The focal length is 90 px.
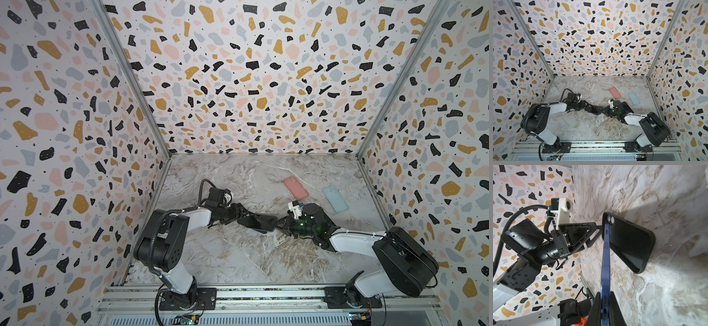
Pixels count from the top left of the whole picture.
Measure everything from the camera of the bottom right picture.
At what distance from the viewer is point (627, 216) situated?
0.551 feet

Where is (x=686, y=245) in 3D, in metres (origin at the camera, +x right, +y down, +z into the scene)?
(0.092, 0.000, 0.091)

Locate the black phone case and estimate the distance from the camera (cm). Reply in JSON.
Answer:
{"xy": [630, 242], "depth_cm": 15.9}

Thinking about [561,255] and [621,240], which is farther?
[561,255]

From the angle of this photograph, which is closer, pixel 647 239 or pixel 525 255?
pixel 647 239

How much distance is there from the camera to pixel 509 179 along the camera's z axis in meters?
0.531

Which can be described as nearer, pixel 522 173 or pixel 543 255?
pixel 543 255

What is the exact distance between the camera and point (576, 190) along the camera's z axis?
53.3 centimetres

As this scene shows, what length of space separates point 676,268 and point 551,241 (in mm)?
263

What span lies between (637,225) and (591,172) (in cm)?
27.5

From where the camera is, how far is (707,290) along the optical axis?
80 millimetres

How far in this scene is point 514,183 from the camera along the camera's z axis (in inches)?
21.30

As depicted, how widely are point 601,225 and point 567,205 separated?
0.101m

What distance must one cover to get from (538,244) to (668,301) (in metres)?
0.289

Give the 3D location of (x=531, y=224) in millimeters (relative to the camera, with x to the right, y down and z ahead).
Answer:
(-171, -49, 235)

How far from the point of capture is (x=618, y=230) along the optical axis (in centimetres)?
18.6

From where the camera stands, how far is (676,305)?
0.347 feet

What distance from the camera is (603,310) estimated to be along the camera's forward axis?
0.240ft
